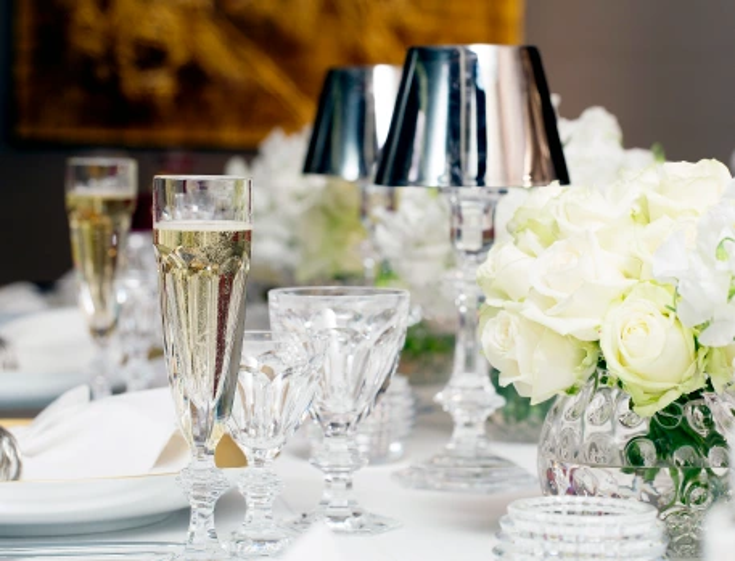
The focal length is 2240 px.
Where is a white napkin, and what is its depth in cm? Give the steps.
Location: (102, 436)
Edges: (20, 444), (177, 431)
Apparent size = √((177 - 20)² + (444 - 431)²) = 158 px
True size ≈ 10.0 cm
Depth = focal length × true size / apparent size = 2240 × 10.0 / 158 = 141.8 cm
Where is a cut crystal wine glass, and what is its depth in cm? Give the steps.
Location: (201, 323)
Edges: (205, 176), (205, 558)
Apparent size = 558 - 176 = 382 px
True size ≈ 21.4 cm
Depth = focal length × true size / apparent size = 2240 × 21.4 / 382 = 125.5 cm
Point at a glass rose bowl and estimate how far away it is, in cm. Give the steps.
Location: (640, 454)
Edges: (542, 429), (729, 476)
Apparent size = √((729 - 542)² + (476 - 429)²) = 193 px
True size ≈ 10.8 cm
Depth = focal length × true size / apparent size = 2240 × 10.8 / 193 = 125.3 cm
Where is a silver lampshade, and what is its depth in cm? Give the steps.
Location: (473, 121)
Edges: (391, 126), (555, 116)
Apparent size = √((555 - 391)² + (126 - 116)²) = 164 px
True size ≈ 11.1 cm
Depth = focal length × true size / apparent size = 2240 × 11.1 / 164 = 151.6 cm
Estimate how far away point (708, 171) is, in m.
1.288
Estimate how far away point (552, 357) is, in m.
1.265
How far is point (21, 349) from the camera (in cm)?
195.2
